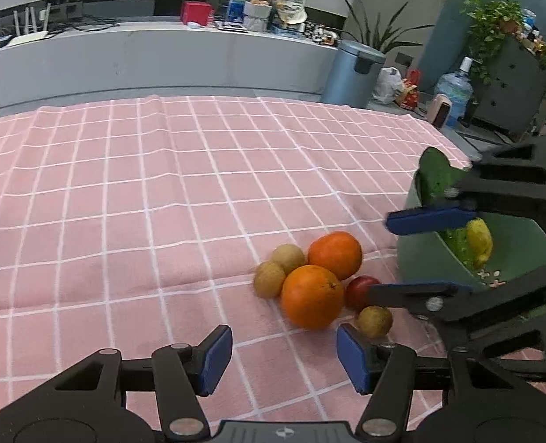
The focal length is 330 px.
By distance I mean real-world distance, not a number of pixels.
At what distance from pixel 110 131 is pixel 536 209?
413mm

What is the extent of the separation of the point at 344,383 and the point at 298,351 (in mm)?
38

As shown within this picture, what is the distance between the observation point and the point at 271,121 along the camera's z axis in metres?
0.453

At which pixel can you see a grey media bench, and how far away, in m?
(129, 61), 1.316 m

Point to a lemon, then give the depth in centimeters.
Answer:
[478, 241], 25.9 centimeters

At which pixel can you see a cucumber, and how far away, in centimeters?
(437, 176), 24.6 centimeters

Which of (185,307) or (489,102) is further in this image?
(489,102)

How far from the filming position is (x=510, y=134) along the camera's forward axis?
276.3 cm

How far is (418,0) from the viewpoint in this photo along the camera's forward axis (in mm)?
1753

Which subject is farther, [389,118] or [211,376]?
[389,118]

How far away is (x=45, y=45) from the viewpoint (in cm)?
105.7

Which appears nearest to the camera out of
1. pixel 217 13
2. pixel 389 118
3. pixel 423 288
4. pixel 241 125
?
pixel 423 288

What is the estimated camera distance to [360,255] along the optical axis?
240mm

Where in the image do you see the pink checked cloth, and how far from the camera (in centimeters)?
(107, 206), 26.3 centimeters

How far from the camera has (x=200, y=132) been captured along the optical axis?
0.387 m

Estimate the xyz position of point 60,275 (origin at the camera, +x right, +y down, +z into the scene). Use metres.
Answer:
(-0.156, 0.036, 0.201)

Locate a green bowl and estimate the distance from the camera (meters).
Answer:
[428, 255], 0.210 meters

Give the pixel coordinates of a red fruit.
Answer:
(360, 292)

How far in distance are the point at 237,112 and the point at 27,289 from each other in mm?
357

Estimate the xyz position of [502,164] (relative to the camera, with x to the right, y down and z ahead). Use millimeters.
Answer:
(121, -34, 142)

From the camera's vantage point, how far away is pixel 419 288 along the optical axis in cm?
14.0

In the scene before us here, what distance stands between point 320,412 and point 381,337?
77 millimetres

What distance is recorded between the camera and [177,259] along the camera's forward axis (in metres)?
0.237
